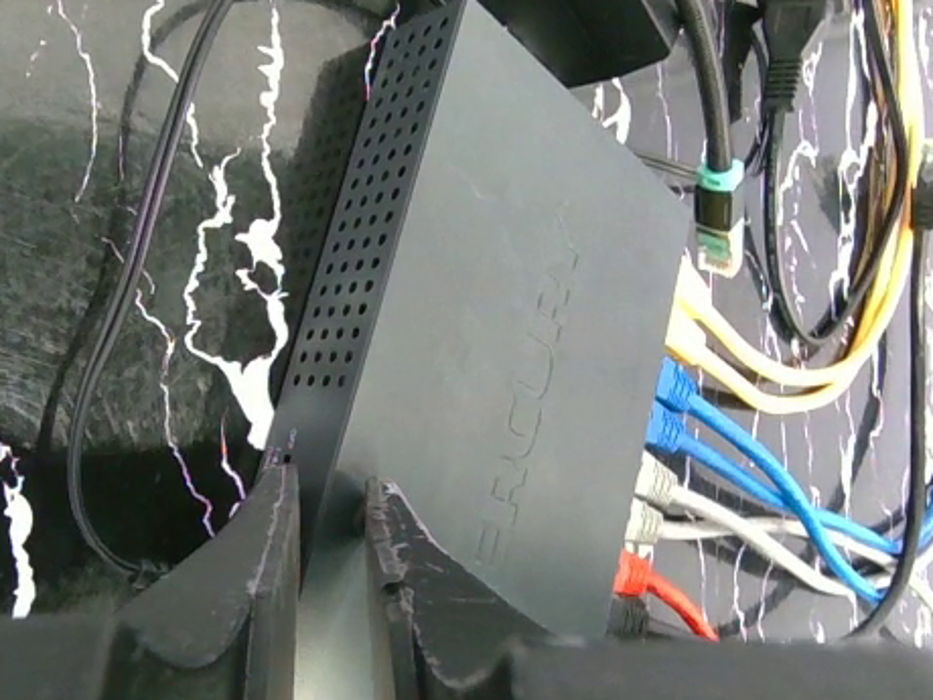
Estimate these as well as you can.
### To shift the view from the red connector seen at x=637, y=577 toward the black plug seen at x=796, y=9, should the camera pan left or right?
Right.

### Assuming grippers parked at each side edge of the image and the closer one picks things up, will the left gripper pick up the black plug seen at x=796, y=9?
No.

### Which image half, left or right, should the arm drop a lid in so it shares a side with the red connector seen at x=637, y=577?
Right.

